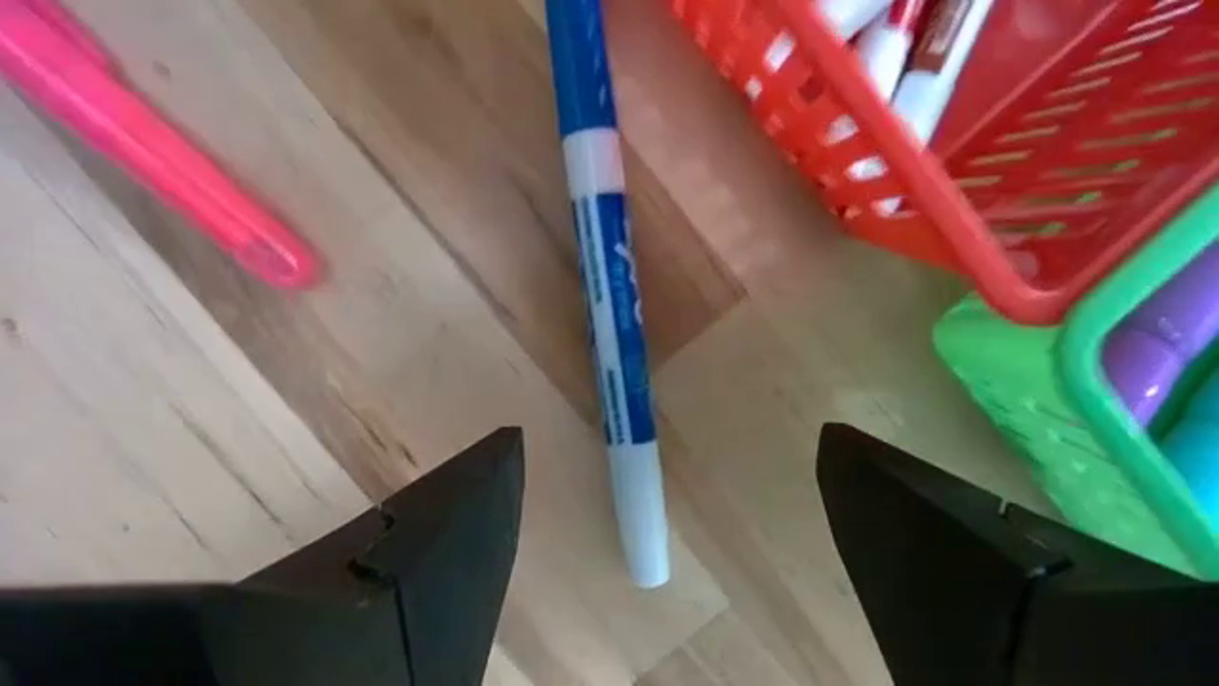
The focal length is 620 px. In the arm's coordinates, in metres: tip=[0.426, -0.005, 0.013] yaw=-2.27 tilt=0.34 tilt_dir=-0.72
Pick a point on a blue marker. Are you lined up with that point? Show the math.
Blue marker: pixel (608, 326)
Where the gripper would land: (669, 428)
Error right in the picture ~ -0.012 m
Error up in the picture ~ 0.021 m
Picture right, in the arm's axes = (cos(yaw), sin(yaw)) = (cos(-2.27), sin(-2.27)) = (-0.644, -0.765)
Picture up, in the arm's axes = (-sin(yaw), cos(yaw)) = (0.765, -0.644)
Move = error right * picture right + error up * picture up = -0.012 * (-0.644, -0.765) + 0.021 * (0.765, -0.644) = (0.024, -0.004) m
New position = tip + move = (0.426, -0.005) + (0.024, -0.004) = (0.450, -0.009) m
Distance to move = sqrt(0.024**2 + (-0.004)**2) = 0.024 m
Lined up (within 0.02 m)? 0.024 >= 0.02, so no
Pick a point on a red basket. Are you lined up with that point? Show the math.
Red basket: pixel (896, 132)
Where the gripper would land: (669, 428)
Error right in the picture ~ 0.021 m
Error up in the picture ~ 0.044 m
Picture right, in the arm's axes = (cos(yaw), sin(yaw)) = (cos(-2.27), sin(-2.27)) = (-0.644, -0.765)
Picture up, in the arm's axes = (-sin(yaw), cos(yaw)) = (0.765, -0.644)
Move = error right * picture right + error up * picture up = 0.021 * (-0.644, -0.765) + 0.044 * (0.765, -0.644) = (0.020, -0.044) m
New position = tip + move = (0.426, -0.005) + (0.020, -0.044) = (0.446, -0.049) m
Distance to move = sqrt(0.020**2 + (-0.044)**2) = 0.048 m
Lined up (within 0.02 m)? 0.048 >= 0.02, so no
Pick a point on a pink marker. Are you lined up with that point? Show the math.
Pink marker: pixel (155, 141)
Where the gripper would land: (669, 428)
Error right in the picture ~ -0.097 m
Error up in the picture ~ 0.054 m
Picture right, in the arm's axes = (cos(yaw), sin(yaw)) = (cos(-2.27), sin(-2.27)) = (-0.644, -0.765)
Picture up, in the arm's axes = (-sin(yaw), cos(yaw)) = (0.765, -0.644)
Move = error right * picture right + error up * picture up = -0.097 * (-0.644, -0.765) + 0.054 * (0.765, -0.644) = (0.104, 0.039) m
New position = tip + move = (0.426, -0.005) + (0.104, 0.039) = (0.530, 0.034) m
Distance to move = sqrt(0.104**2 + 0.039**2) = 0.111 m
Lined up (within 0.02 m)? 0.111 >= 0.02, so no
